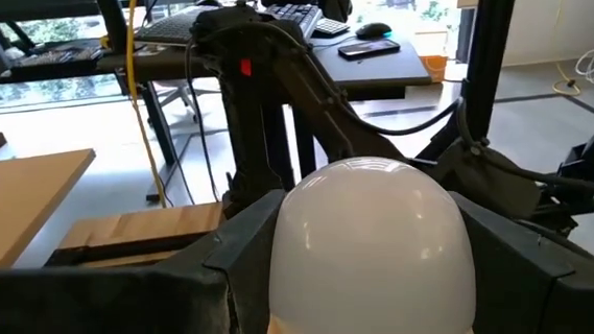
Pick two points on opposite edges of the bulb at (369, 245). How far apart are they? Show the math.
Actual size ~ 4.9 cm
Opposite edges: (274, 245), (469, 245)
Apparent size = 469 - 274 = 195 px
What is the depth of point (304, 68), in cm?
34.5
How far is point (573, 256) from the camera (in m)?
0.064
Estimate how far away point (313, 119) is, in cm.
34.1
